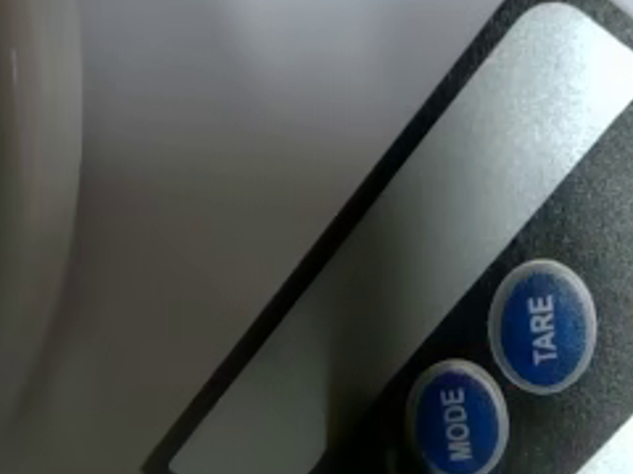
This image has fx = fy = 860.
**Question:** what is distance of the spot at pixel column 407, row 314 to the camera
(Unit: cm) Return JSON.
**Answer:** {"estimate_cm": 8.8}

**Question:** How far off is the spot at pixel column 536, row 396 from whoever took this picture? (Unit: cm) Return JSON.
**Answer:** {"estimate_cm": 9.1}

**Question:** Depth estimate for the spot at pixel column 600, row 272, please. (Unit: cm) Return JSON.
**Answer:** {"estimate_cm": 8.5}

